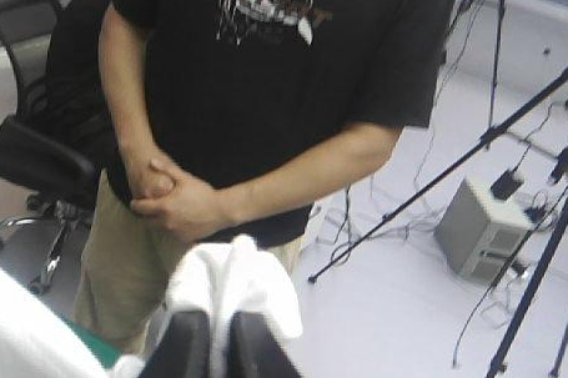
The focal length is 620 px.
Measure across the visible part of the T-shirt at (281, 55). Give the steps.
True size ≈ 41.5 cm
Edge pixels: (146, 55), (441, 55)
Apparent size = 441 - 146 = 295 px
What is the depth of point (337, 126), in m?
0.851
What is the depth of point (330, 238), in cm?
254.4
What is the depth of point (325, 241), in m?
2.521
